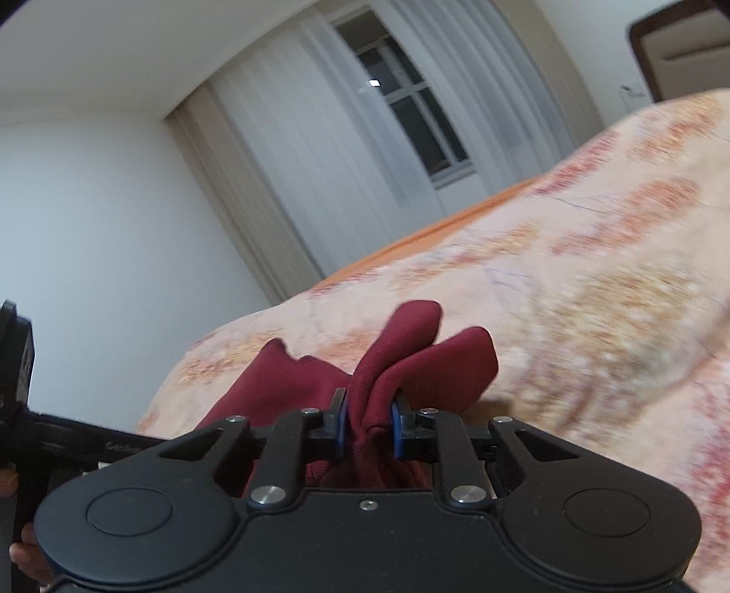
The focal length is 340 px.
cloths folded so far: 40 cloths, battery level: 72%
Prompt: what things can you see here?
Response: i can see a black gripper holding dark red fabric, a patterned bedspread, curtains, a window, part of a headboard and some fingers at the left edge.

Prompt: Of the spot at pixel (576, 335) and the spot at pixel (630, 372), which one is farther from the camera?
Response: The spot at pixel (576, 335).

Prompt: What's the camera's distance to the spot at pixel (140, 309)?
Response: ~1.631m.

Prompt: Is distance camera to the bedspread at (615, 297) smaller than 0.1m? (Y/N)
Response: N.

Prompt: Tell me whether the spot at pixel (179, 280) is closer to the camera than the spot at pixel (365, 370). (Y/N)
Response: N.

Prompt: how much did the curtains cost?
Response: i can't tell what the curtains cost from a photo.

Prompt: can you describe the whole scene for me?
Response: this is a tilted view of a bedroom, with a black gripper in front pinching a piece of dark red cloth. behind it is a bed with a pale cover patterned in reddish and yellowish tones. farther back there are light curtains around a dark window, and plain white walls.

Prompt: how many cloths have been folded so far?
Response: 40 cloths

